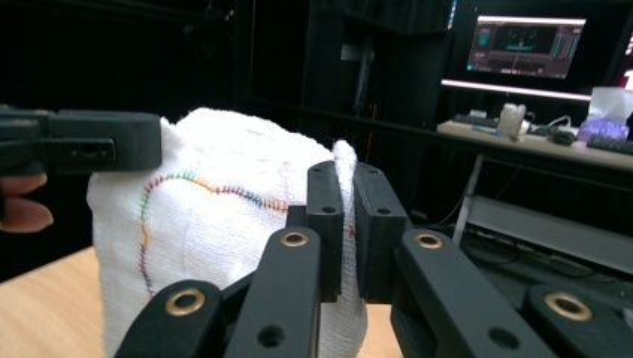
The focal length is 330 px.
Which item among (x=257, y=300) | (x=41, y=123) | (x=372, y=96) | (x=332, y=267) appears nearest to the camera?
(x=257, y=300)

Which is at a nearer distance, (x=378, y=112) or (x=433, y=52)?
(x=433, y=52)

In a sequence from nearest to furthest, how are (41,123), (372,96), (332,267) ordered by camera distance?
(332,267) → (41,123) → (372,96)

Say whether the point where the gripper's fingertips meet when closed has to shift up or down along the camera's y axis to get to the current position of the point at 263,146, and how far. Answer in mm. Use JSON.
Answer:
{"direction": "up", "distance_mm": 20}

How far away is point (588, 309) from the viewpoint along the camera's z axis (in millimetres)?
53

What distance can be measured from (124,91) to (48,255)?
0.61 metres

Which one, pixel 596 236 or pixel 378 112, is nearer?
pixel 596 236

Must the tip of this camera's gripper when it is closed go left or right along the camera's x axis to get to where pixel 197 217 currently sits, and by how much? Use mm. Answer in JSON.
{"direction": "left", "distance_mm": 51}

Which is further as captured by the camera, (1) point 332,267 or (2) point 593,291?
(2) point 593,291

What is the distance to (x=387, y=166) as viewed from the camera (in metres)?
1.99

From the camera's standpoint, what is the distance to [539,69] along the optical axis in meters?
1.32

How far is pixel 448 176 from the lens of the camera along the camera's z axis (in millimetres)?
1951

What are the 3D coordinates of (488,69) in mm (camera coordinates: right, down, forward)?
(756, -478, 1409)

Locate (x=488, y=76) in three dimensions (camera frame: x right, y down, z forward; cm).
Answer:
(75.9, -44.7, 141.5)

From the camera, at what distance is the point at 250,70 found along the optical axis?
146.9 cm

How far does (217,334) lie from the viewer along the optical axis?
54mm

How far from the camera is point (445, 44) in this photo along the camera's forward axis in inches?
55.82

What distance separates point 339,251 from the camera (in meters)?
0.08

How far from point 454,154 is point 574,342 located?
2.02 meters

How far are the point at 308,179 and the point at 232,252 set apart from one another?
33 millimetres

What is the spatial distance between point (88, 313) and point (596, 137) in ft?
4.89

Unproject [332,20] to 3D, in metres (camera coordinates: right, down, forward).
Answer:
(0.072, -0.703, 1.433)

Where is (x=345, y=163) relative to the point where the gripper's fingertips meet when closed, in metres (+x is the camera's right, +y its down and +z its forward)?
(0.002, -0.012, 0.010)

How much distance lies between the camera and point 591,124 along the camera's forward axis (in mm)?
1195

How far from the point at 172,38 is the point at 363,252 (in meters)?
1.35

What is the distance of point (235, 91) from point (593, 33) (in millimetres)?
1432

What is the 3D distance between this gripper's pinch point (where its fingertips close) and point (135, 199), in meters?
0.08
